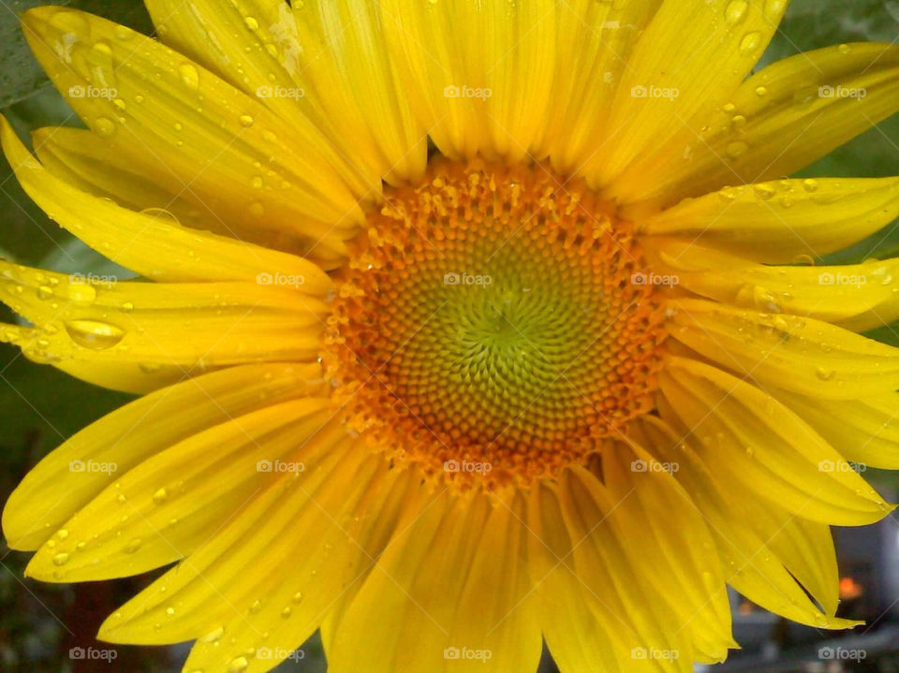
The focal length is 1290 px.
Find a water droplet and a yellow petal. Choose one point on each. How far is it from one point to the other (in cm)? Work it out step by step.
Water droplet: pixel (94, 334), depth ≈ 22.7 cm
Yellow petal: pixel (197, 126), depth ≈ 22.4 cm
Difference across the image ≈ 4.1 cm
Depth difference = 22.7 - 22.4 = 0.3 cm
Total distance = sqrt(difference across the image^2 + depth difference^2) = sqrt(4.1^2 + 0.3^2) = 4.1 cm
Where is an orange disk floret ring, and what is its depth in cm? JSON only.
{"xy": [494, 324], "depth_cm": 25.2}
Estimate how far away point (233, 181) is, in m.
0.23
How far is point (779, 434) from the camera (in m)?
0.23
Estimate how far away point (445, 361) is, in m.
0.26
